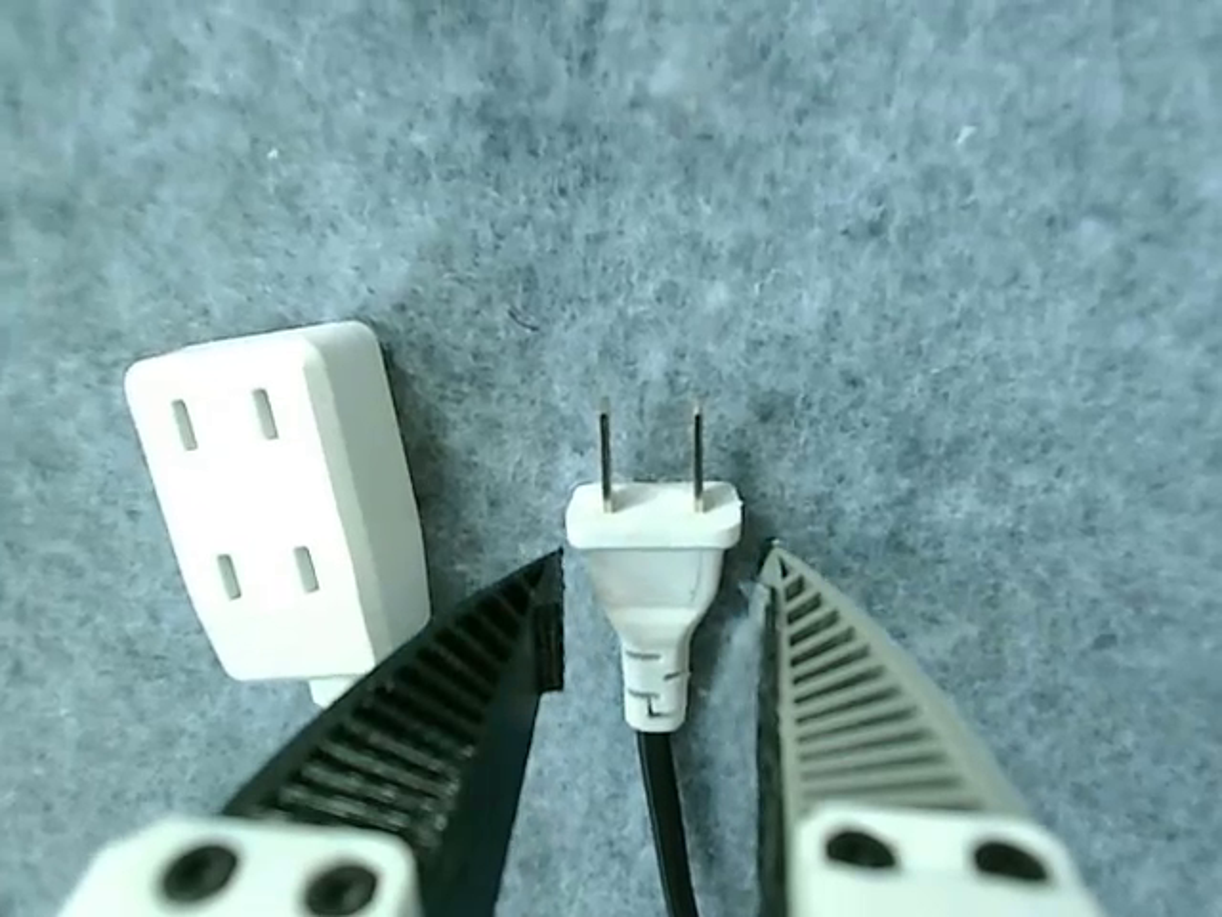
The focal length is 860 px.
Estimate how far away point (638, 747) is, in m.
0.139
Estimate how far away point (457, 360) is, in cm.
12.7
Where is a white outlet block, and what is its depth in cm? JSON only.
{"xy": [275, 499], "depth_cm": 11.4}
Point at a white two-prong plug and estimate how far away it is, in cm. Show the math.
Location: (655, 526)
Edge pixels: (569, 539), (717, 584)
Span in pixels = √((717 − 569)² + (584 − 539)²) = 155 px
Actual span ≈ 2.2 cm
Depth = focal length × actual span / span in pixels = 860 × 2.2 / 155 = 12.2 cm
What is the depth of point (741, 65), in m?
0.112
